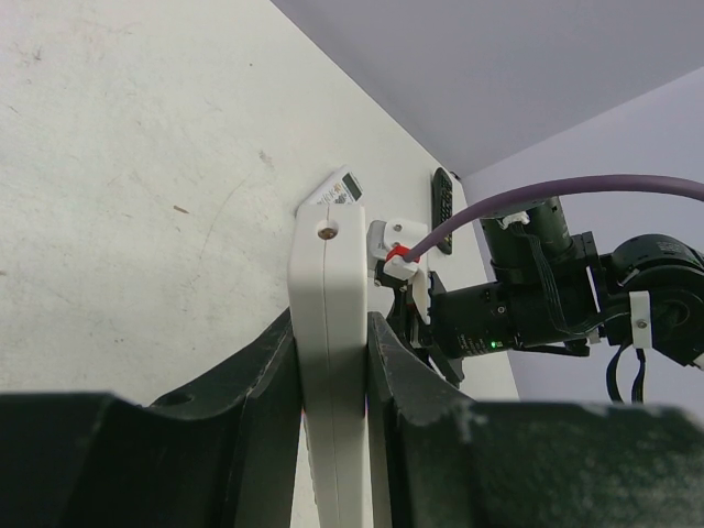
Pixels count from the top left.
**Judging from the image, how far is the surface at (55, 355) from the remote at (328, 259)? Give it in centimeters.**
About 19.1cm.

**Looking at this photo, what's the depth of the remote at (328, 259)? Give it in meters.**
About 0.108m.

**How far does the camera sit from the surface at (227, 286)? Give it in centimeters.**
About 33.1cm.

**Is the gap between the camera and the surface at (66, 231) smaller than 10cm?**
No.

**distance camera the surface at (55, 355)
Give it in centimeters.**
About 22.1cm.

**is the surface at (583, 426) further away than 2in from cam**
No.

